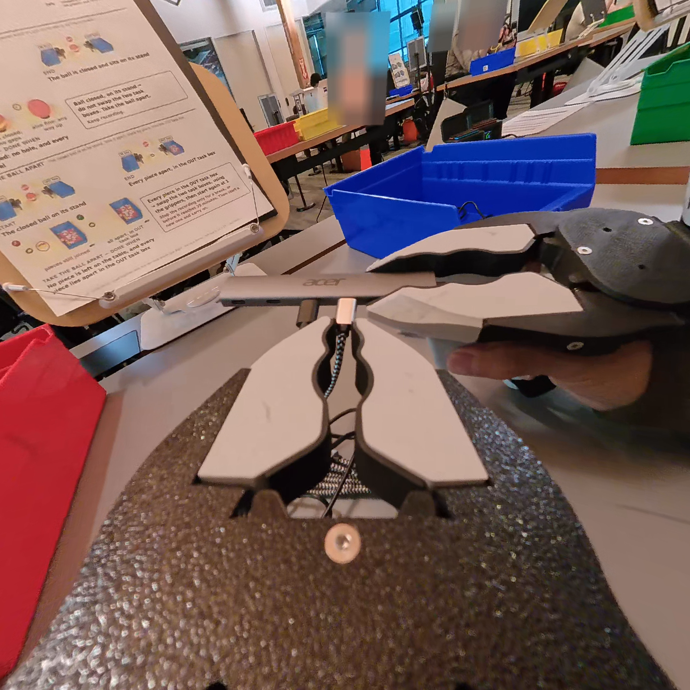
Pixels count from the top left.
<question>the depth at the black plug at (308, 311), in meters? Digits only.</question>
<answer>0.148</answer>
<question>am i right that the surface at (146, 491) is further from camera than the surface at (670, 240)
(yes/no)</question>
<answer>No.</answer>
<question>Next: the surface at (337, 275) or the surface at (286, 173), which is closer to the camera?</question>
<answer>surface at (337, 275)</answer>
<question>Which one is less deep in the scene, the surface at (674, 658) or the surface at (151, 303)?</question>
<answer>surface at (674, 658)</answer>
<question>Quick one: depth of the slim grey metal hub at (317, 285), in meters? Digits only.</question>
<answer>0.160</answer>
